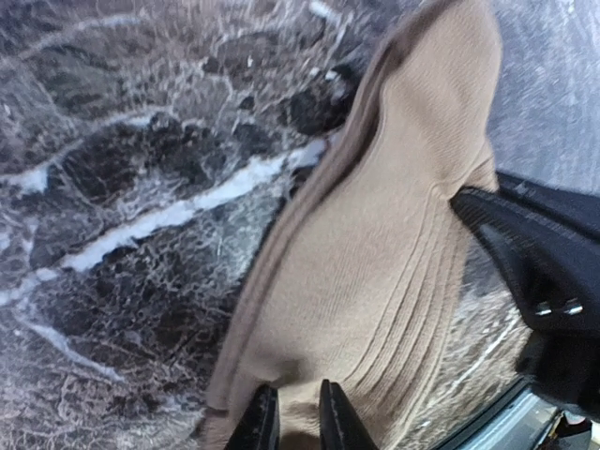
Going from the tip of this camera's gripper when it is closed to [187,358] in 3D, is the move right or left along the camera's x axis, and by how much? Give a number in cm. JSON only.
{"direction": "left", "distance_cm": 3.5}

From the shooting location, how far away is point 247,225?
9.1 cm

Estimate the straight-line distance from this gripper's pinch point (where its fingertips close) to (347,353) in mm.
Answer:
30

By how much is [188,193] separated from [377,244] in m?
0.064

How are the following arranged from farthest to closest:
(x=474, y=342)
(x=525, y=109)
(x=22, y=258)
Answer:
(x=474, y=342), (x=525, y=109), (x=22, y=258)

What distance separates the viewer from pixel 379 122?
0.312ft

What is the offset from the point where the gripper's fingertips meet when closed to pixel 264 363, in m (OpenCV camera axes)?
(-0.012, -0.008, 0.009)

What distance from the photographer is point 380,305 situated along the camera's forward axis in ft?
0.380

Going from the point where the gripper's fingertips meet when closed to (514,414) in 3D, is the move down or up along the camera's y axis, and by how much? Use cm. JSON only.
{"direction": "down", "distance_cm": 16.0}

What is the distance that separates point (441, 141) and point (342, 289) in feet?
0.203

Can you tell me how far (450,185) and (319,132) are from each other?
0.184ft

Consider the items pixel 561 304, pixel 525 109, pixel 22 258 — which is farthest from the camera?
pixel 525 109

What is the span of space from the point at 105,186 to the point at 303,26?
0.071 meters

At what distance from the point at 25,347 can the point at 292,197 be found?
96 millimetres

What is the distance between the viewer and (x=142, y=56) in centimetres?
6.8

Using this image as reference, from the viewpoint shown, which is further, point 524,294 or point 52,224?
point 524,294

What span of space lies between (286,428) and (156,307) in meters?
0.072

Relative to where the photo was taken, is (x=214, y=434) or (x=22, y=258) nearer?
(x=22, y=258)

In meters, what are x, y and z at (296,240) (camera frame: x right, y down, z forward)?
(0.002, 0.004, 0.096)

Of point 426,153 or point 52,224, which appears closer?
point 52,224

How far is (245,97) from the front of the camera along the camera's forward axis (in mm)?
82

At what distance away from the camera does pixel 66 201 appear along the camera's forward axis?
6.8 centimetres

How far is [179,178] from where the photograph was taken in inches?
3.15

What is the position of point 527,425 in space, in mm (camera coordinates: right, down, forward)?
(361, 305, 333)

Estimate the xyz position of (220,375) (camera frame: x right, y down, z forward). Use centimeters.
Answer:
(-2.4, 5.0, 9.8)

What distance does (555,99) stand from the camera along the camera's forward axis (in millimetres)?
155

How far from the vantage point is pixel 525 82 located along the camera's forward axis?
0.135 metres
